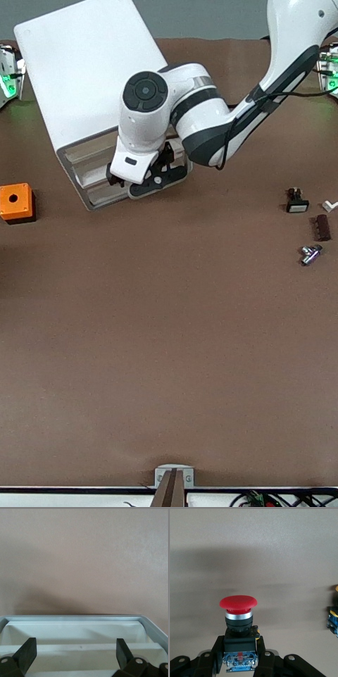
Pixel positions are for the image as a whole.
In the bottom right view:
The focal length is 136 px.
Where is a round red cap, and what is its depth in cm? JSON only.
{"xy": [238, 602], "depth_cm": 12.7}
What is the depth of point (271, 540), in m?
0.179
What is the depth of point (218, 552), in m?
0.181
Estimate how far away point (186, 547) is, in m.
0.177
